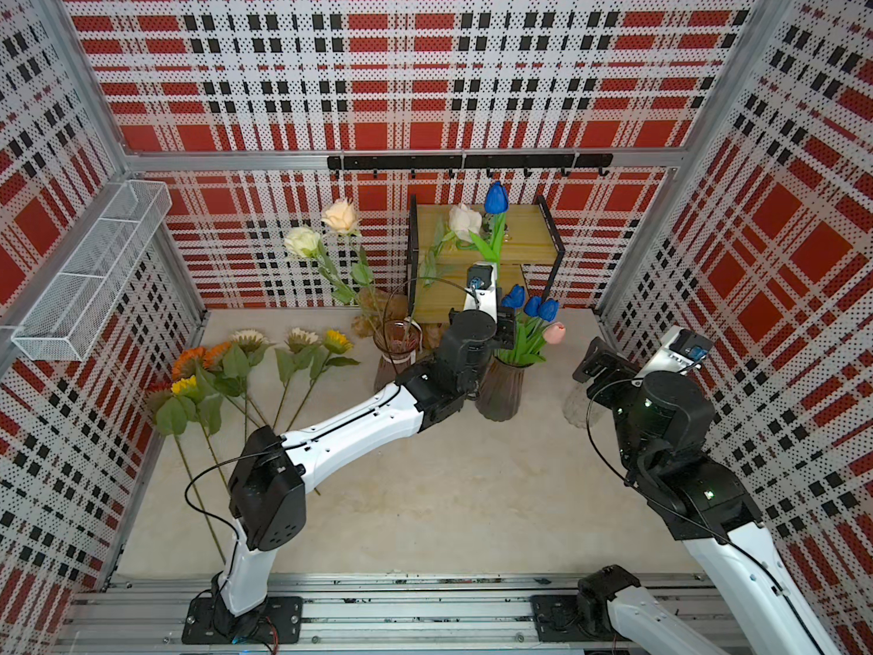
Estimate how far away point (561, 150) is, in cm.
91.0
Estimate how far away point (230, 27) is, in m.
0.750
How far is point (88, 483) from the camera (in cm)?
82.4
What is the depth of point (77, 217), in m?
0.798
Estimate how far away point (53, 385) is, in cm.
73.7
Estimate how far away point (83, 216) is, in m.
0.805
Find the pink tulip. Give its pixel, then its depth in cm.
(554, 334), 76.9 cm
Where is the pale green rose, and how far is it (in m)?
(302, 240), 0.801 m
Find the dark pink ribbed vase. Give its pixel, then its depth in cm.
(502, 404), 96.1 cm
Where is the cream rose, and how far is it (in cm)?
(342, 215), 78.0 cm
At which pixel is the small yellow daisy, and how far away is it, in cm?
(181, 384), 100.9 cm
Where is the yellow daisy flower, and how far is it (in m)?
(335, 341), 1.102 m
